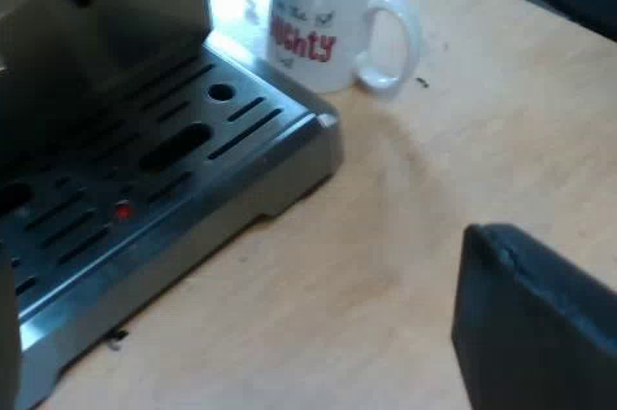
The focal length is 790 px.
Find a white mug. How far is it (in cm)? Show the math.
Pixel: (326, 0)
Endpoints: (270, 13), (416, 13)
Size in the image = 416 - 270 = 146 px
True size ≈ 10.3 cm
Distance = focal length × true size / size in the image = 790 × 10.3 / 146 = 55.7 cm
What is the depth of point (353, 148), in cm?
56.1
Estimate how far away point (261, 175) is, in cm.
46.9
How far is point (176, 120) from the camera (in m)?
0.494
